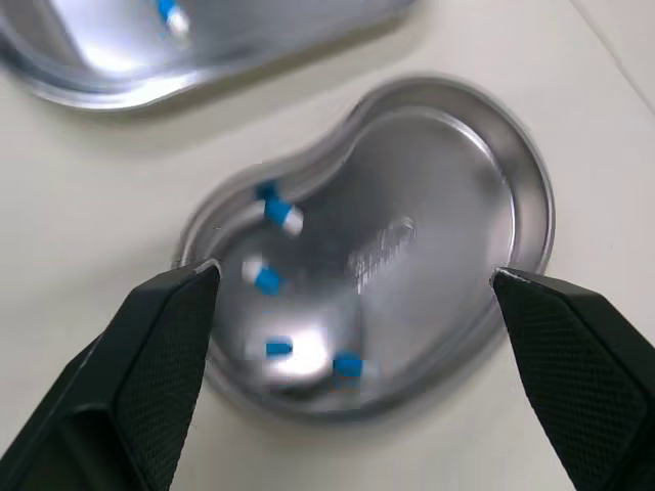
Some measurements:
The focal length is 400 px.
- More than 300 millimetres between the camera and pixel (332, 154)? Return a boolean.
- False
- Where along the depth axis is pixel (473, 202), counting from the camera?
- ~206 millimetres
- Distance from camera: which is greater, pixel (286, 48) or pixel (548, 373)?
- Pixel (286, 48)
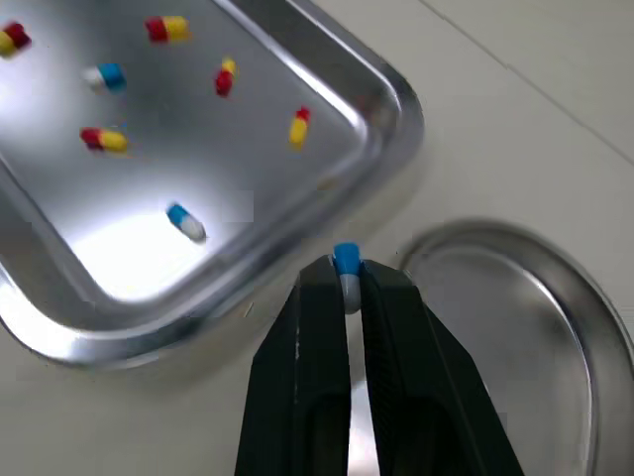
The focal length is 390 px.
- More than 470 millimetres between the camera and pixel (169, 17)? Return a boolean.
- False
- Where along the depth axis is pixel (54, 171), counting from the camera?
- ~189 millimetres
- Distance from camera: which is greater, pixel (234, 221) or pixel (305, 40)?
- Pixel (305, 40)
